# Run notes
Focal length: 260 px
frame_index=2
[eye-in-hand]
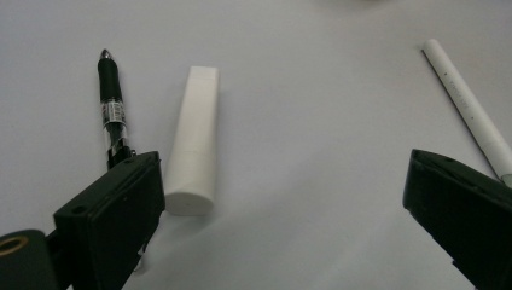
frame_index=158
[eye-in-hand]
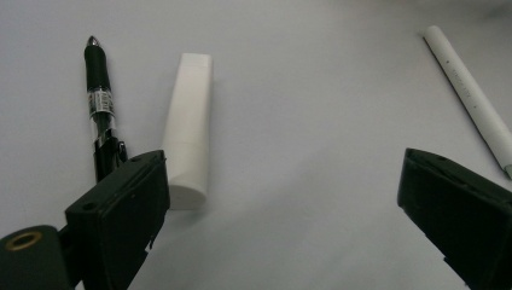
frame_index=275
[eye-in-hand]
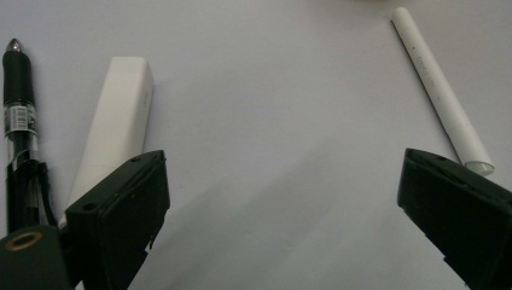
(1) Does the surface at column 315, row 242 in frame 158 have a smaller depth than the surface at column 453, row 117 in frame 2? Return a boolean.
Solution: true
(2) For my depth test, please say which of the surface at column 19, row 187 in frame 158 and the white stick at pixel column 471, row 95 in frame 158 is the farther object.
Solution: white stick at pixel column 471, row 95 in frame 158
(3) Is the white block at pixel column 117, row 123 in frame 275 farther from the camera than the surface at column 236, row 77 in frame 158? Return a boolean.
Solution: false
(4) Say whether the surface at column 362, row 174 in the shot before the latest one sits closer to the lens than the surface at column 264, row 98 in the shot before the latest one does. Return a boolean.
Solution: true
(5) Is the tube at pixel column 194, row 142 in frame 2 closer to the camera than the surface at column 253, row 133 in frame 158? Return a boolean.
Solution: true
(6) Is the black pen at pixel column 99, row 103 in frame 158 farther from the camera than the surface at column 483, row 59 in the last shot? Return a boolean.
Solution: false
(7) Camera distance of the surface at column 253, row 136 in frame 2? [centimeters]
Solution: 16
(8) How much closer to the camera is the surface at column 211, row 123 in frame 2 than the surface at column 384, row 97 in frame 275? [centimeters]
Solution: 3
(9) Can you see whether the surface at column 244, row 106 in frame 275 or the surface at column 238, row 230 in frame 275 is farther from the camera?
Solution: surface at column 244, row 106 in frame 275
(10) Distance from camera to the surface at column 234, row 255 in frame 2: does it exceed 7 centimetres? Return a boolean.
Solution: true
